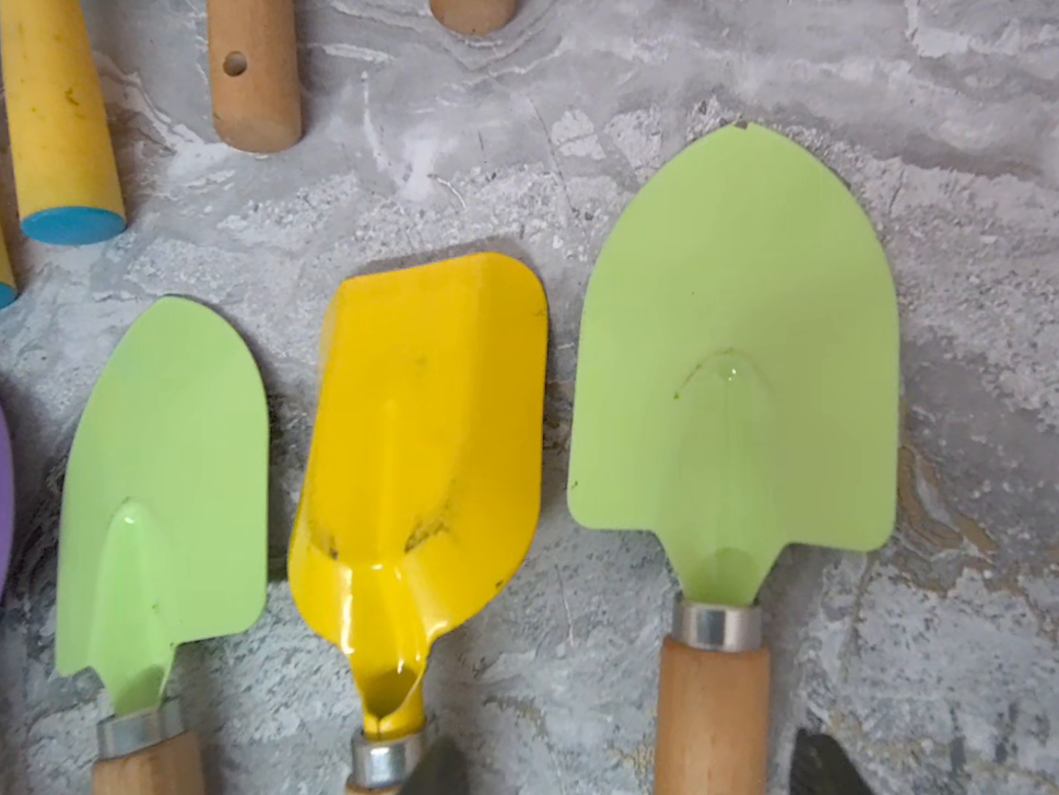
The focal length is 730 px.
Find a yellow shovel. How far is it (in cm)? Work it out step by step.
Pixel: (422, 487)
Endpoints: (295, 529), (518, 565)
Apparent size = sqrt((518 - 295)^2 + (565 - 529)^2) = 226 px
Real size ≈ 5.4 cm
Distance from the camera = focal length * real size / apparent size = 730 * 5.4 / 226 = 17.4 cm
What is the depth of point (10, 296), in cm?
23.5
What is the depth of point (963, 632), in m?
0.156
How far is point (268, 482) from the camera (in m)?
0.205
